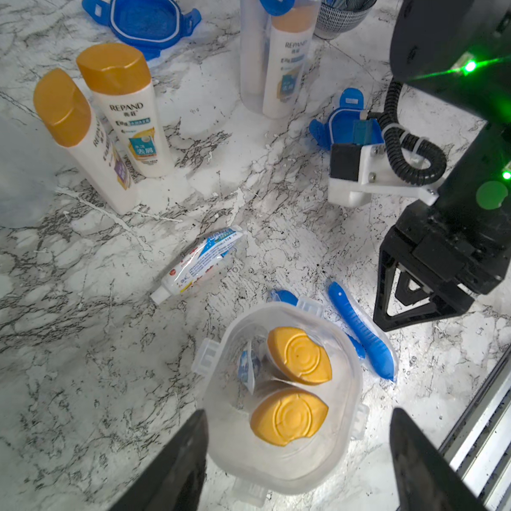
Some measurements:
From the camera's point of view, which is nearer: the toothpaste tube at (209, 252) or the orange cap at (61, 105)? The orange cap.
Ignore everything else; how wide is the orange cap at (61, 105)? 2.8 centimeters.
